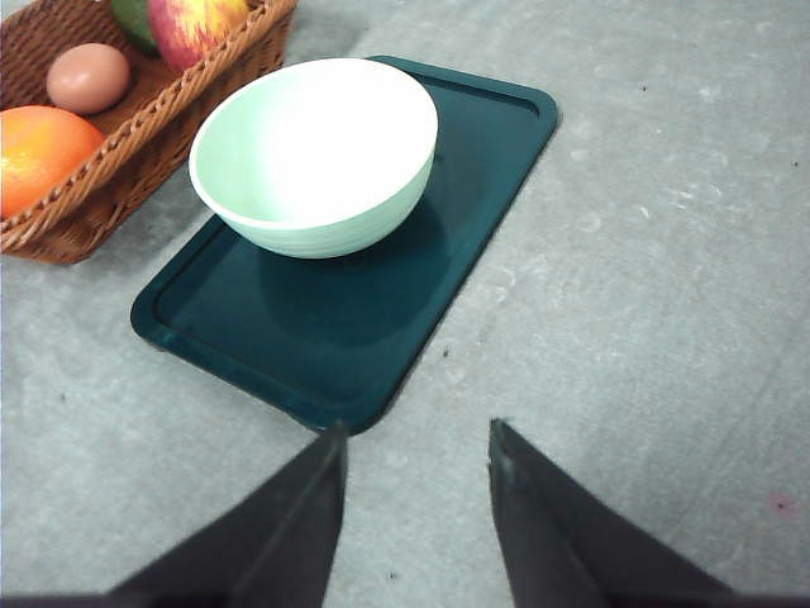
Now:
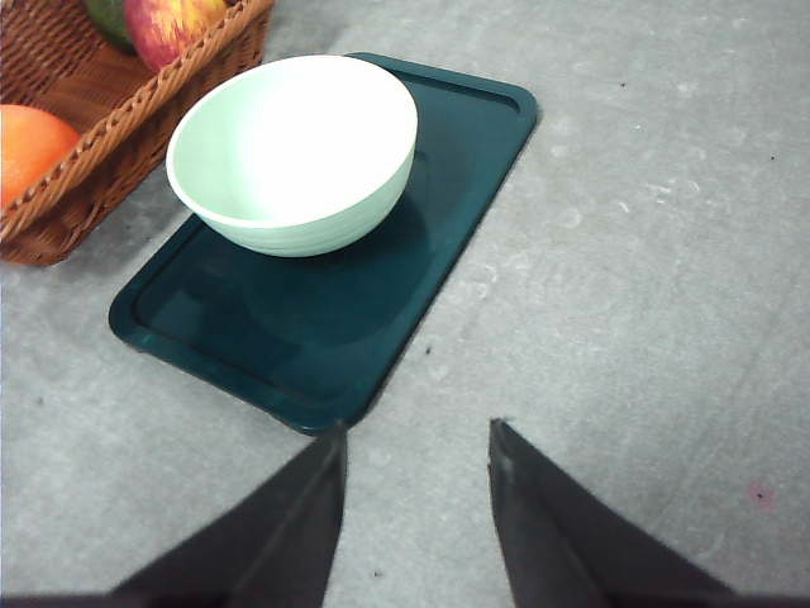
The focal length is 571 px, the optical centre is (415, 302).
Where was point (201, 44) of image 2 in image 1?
[224, 47]
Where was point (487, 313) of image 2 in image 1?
[505, 317]
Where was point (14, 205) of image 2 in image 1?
[40, 205]
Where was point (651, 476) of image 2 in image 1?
[670, 484]
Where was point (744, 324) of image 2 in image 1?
[766, 332]
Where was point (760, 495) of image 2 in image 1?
[780, 505]
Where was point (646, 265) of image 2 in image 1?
[666, 270]
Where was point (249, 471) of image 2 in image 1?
[267, 471]
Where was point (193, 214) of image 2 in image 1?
[214, 215]
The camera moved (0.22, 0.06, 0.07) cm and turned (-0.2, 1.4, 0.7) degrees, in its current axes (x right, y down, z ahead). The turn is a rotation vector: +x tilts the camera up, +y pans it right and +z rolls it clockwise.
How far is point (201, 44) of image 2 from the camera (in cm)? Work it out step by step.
Same point in image 1: (224, 47)
Lens distortion: small
Corrected for the turn = (224, 47) rotated by (0.2, -1.4, -0.7) degrees = (205, 45)
Parallax in x = 205 - 201 = 4 px, too small to triangulate
Estimated depth: about 36.3 cm
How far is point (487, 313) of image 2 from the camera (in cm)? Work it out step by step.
Same point in image 1: (505, 317)
Lens distortion: small
Corrected for the turn = (505, 317) rotated by (0.2, -1.4, -0.7) degrees = (491, 314)
Parallax in x = 491 - 487 = 4 px, too small to triangulate
Estimated depth: about 30.4 cm
